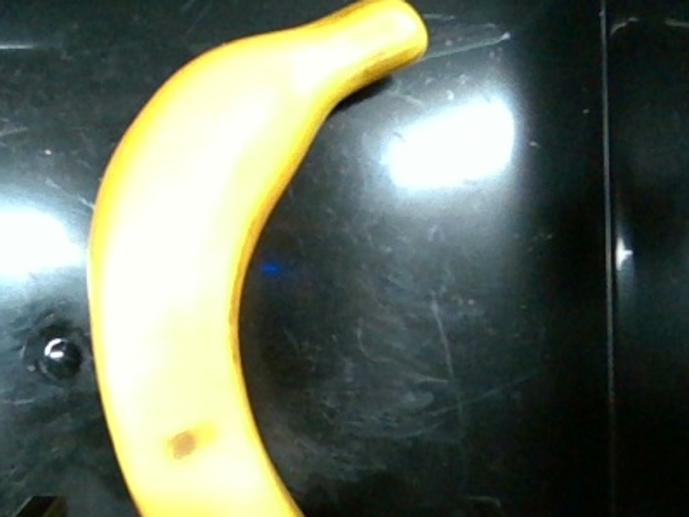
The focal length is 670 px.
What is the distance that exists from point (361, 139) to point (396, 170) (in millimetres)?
13

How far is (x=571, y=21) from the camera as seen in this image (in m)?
0.186

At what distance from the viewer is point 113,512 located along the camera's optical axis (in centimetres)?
17.8

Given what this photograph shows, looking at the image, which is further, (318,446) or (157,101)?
(318,446)

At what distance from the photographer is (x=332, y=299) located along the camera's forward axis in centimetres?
18.2

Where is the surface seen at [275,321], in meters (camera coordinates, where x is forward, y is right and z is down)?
(0.181, -0.019, 0.017)

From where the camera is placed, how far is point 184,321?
0.469 feet

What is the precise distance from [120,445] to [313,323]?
0.061m

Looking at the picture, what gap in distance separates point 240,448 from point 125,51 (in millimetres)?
108

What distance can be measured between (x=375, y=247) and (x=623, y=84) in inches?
3.08

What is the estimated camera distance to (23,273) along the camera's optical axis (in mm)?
176

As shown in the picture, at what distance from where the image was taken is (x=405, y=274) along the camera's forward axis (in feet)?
0.602

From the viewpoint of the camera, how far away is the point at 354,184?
7.18 inches

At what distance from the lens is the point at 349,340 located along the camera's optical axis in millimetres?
182

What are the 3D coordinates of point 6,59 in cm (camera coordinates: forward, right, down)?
(17.5, -9.0, -5.3)

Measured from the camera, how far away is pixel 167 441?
0.140 m

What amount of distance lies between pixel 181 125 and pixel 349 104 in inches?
2.09

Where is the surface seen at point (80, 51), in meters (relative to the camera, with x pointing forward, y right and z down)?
(0.177, -0.070, -0.055)

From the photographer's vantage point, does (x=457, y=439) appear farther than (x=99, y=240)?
Yes

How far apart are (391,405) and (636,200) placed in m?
0.084

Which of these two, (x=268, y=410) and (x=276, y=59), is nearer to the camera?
(x=276, y=59)
